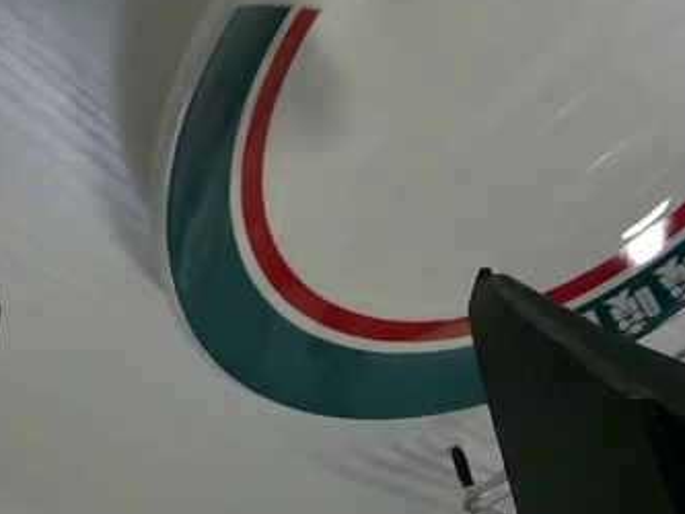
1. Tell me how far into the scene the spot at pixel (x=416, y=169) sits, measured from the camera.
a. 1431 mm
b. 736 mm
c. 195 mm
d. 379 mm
c.
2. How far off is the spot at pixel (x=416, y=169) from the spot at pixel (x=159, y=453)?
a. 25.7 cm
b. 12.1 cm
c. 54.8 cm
b.
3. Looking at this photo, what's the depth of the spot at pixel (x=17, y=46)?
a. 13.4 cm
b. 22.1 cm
a.
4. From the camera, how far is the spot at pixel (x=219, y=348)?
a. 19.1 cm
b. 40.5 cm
a.
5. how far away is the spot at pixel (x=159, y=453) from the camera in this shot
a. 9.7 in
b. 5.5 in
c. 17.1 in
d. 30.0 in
a.
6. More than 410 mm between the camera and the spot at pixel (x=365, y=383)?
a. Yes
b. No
b.
